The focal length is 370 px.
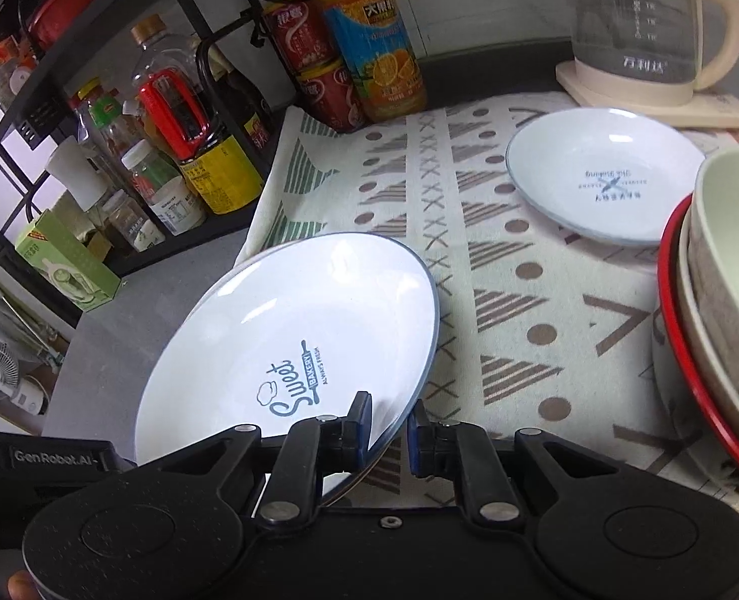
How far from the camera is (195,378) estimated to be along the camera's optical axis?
0.21 meters

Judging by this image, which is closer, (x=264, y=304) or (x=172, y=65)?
(x=264, y=304)

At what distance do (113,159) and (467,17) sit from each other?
474 mm

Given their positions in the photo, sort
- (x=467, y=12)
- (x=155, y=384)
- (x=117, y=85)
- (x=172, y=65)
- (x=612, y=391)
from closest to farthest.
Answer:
(x=612, y=391) → (x=155, y=384) → (x=172, y=65) → (x=467, y=12) → (x=117, y=85)

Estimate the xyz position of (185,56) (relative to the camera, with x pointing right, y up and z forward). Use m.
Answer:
(-0.176, 0.230, 0.266)

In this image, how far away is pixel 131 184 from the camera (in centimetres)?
38.5

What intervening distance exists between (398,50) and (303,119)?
5.08 inches

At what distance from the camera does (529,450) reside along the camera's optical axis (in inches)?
2.94

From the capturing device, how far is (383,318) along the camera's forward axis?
19.2 centimetres

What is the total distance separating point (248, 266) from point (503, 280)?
163mm

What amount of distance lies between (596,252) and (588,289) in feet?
0.11

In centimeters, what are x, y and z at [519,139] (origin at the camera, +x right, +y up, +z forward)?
(11.7, 12.8, 26.0)

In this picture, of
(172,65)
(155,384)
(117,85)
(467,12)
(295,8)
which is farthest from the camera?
(117,85)

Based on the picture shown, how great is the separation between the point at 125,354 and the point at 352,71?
0.40 meters

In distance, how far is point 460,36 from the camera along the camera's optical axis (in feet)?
1.25

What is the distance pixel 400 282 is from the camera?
18.8cm

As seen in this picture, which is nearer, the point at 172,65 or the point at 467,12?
the point at 172,65

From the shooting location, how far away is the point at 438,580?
4.0cm

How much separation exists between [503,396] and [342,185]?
257 millimetres

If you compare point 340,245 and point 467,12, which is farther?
point 467,12

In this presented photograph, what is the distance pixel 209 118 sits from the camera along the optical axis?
1.001 feet

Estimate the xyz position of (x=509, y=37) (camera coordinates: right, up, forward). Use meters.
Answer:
(0.174, 0.343, 0.372)

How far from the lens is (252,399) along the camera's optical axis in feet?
0.66
